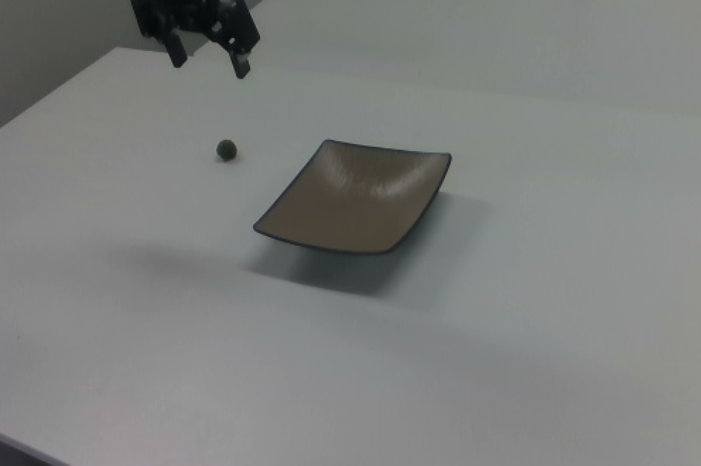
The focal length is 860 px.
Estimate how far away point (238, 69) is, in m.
1.010
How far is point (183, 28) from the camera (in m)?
0.998
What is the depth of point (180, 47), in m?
1.052
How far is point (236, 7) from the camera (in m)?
0.955
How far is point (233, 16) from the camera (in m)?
0.950
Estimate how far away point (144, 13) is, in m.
1.005
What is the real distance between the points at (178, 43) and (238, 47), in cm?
10.3
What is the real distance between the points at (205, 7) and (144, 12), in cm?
9.4
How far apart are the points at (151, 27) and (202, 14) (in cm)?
9.4
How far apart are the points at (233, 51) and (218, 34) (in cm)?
2.6
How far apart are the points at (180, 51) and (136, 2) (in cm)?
8.6
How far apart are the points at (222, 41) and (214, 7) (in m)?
0.043
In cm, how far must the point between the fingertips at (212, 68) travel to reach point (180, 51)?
4.8
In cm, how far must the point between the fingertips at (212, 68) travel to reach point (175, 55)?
4.8
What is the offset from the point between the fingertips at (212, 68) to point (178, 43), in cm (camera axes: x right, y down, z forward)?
-4.2, -3.1, 0.3
